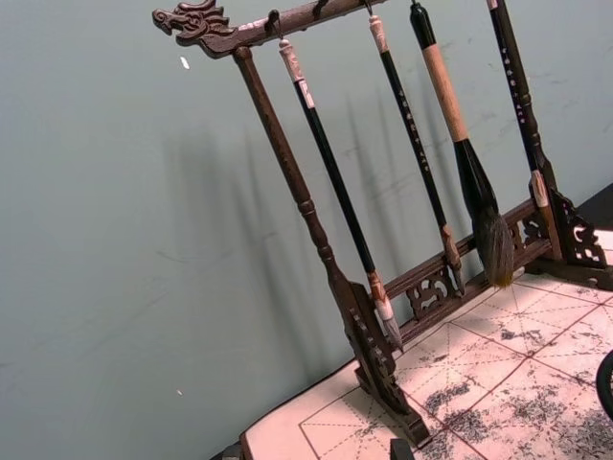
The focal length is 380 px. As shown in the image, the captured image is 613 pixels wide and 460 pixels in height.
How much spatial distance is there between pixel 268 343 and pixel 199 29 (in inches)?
10.10

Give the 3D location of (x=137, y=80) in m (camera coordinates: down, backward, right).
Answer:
(-0.121, -0.299, -0.135)

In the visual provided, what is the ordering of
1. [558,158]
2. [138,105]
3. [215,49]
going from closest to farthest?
[215,49], [138,105], [558,158]

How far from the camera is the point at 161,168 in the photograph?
316 millimetres

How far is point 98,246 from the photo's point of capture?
0.305 meters

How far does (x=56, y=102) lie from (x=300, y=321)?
0.882ft

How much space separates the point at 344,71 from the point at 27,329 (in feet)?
1.131

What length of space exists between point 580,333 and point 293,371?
23.1 cm

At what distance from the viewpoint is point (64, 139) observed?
29.2 cm

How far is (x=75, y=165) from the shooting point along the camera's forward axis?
297mm

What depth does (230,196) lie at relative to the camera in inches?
13.13

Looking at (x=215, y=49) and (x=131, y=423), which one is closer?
(x=215, y=49)

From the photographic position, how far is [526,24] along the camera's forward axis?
38.5 centimetres

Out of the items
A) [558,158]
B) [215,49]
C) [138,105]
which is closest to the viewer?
[215,49]

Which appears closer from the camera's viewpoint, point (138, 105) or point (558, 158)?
point (138, 105)

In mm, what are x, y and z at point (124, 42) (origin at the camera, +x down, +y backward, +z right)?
(-147, -290, -140)

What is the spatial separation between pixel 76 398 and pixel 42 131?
216 millimetres

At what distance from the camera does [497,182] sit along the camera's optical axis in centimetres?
38.8

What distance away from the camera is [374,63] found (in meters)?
0.345

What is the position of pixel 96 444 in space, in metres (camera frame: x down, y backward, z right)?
(0.180, -0.315, -0.177)

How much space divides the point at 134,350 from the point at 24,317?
0.089m

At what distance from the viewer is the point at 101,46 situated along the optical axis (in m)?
0.286
